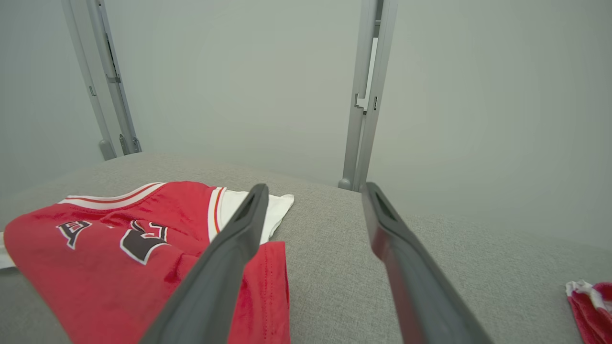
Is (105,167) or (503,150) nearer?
(105,167)

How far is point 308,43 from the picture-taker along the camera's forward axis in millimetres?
646

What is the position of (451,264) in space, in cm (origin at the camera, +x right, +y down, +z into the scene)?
(17.4, 11.0, 27.6)

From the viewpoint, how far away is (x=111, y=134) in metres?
1.012

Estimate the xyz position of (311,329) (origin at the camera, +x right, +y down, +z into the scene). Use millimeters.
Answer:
(6, 137, 203)

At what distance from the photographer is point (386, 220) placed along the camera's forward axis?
0.274ft

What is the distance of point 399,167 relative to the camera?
2.200 feet

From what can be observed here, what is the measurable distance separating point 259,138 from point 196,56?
35.2 centimetres

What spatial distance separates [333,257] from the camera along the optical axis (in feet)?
0.907

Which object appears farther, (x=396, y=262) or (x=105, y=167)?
(x=105, y=167)

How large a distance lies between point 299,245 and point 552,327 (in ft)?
0.860

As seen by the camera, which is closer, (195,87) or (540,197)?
(540,197)

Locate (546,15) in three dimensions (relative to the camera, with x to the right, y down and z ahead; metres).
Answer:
(0.478, -0.311, 0.433)

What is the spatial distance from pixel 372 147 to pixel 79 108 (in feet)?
3.618

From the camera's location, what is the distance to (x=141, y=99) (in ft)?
3.211

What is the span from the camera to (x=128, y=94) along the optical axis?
99.9 centimetres

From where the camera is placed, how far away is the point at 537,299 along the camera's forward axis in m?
0.237

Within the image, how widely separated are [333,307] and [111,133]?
1.217 meters

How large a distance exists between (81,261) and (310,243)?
8.88 inches

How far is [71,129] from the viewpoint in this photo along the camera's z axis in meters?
0.869

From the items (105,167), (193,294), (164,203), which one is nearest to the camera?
(193,294)

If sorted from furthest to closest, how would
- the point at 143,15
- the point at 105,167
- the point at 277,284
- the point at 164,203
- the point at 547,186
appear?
the point at 143,15
the point at 547,186
the point at 105,167
the point at 164,203
the point at 277,284

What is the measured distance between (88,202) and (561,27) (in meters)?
0.874
